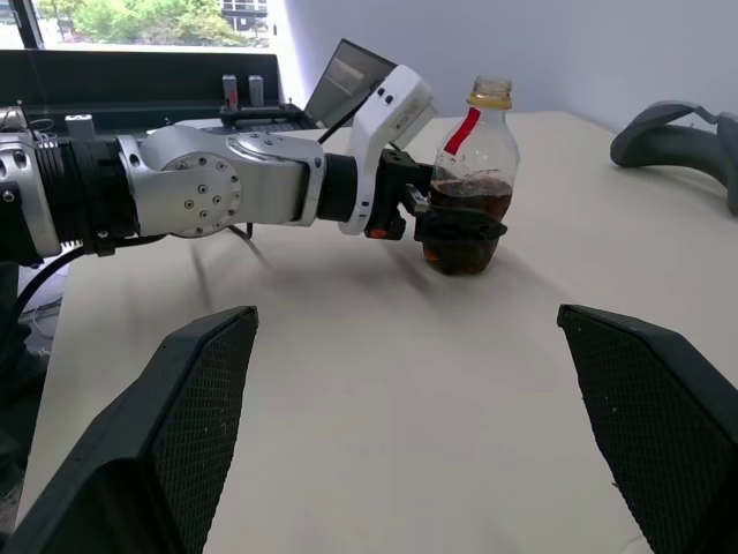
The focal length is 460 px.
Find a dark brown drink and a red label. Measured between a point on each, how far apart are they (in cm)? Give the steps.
Dark brown drink: pixel (452, 256), depth ≈ 37.0 cm
Red label: pixel (454, 143), depth ≈ 33.0 cm
Difference in the image plane ≈ 8.0 cm
Depth difference = 37.0 - 33.0 = 4.0 cm
Distance = √(difference in the image plane² + depth difference²) = √(8.0² + 4.0²) = 8.9 cm
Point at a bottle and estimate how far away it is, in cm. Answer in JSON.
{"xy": [477, 158], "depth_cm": 32.8}
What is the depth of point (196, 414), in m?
0.069
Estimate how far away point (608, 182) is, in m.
0.579
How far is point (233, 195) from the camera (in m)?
0.292
